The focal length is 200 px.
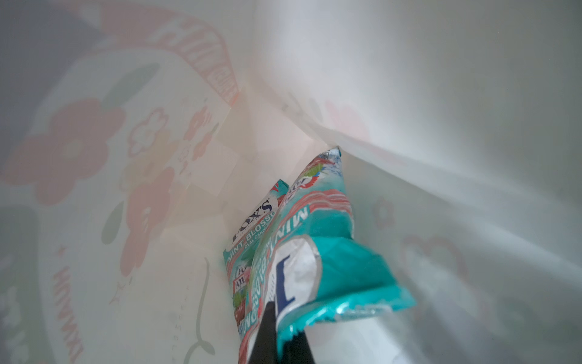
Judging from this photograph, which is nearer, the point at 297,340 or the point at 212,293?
the point at 297,340

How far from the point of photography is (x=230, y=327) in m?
0.23

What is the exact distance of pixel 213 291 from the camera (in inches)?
9.66

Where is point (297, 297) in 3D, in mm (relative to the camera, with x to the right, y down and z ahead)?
(6, 34, 75)

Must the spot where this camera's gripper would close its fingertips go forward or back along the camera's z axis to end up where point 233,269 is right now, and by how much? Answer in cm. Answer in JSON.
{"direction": "forward", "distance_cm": 16.8}

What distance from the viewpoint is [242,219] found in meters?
0.29

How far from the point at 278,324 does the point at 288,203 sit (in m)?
0.07

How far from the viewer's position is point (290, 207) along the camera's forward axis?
0.12 m

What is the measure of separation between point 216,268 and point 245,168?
0.423 ft

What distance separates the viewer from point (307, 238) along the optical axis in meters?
0.09

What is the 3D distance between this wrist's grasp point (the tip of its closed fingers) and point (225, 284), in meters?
0.19

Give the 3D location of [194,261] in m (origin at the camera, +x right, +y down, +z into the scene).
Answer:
(-0.107, 0.076, 0.255)

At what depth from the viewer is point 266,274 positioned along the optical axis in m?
0.10

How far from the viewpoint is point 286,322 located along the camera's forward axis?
70 millimetres

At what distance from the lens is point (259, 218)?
261 millimetres

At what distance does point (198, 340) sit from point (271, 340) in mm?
173

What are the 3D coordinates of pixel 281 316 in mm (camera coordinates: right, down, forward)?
(1, 40, 73)

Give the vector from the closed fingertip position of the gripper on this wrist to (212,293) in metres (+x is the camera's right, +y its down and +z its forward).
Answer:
(-0.080, 0.057, 0.148)

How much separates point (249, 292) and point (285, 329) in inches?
2.95

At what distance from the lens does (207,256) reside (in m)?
0.27

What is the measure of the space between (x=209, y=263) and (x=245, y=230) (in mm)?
60

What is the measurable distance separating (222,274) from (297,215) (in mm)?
199
